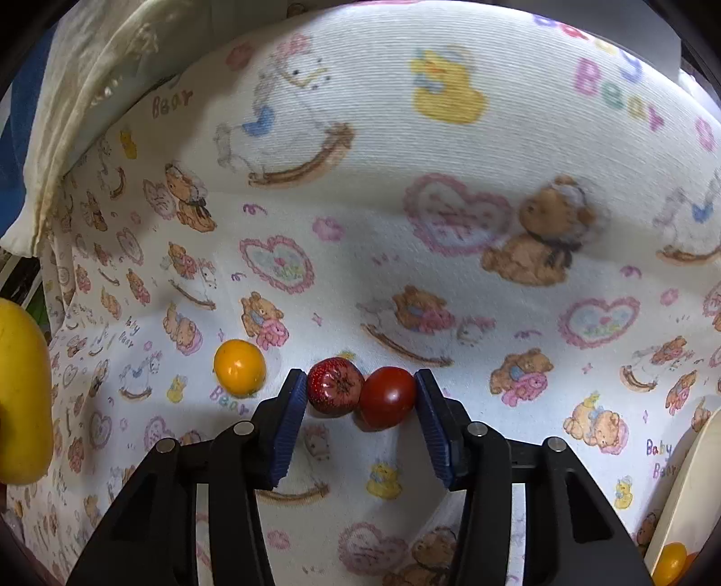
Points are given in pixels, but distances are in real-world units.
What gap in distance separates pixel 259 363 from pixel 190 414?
0.059 meters

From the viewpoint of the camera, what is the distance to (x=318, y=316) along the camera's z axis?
126mm

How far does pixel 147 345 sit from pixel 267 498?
147 mm

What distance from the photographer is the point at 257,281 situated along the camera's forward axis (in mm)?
124

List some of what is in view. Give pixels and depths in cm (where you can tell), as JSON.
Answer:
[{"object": "red tomato", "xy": [386, 397], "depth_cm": 10.5}, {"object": "small orange fruit", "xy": [239, 368], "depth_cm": 12.0}, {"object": "strawberry", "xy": [336, 386], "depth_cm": 10.9}, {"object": "cream plate", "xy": [690, 487]}, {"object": "big yellow fruit", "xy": [23, 397]}]

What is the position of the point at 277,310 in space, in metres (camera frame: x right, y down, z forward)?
(-0.041, 0.003, 0.133)

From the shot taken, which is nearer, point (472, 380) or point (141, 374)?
point (472, 380)

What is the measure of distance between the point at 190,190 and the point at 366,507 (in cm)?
15.2

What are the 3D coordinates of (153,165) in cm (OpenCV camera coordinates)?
(-9.0, -6.1, 8.4)

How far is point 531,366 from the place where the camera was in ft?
0.341

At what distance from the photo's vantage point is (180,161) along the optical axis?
7.9 centimetres

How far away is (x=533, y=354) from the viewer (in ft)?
0.329

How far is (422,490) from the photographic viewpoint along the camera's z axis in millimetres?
97

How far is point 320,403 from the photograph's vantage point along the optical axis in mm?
109

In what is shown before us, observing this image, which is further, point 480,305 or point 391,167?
point 480,305

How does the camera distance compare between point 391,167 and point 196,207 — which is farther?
point 196,207

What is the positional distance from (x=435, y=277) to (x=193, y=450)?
0.097 m

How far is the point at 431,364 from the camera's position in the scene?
12.1 cm
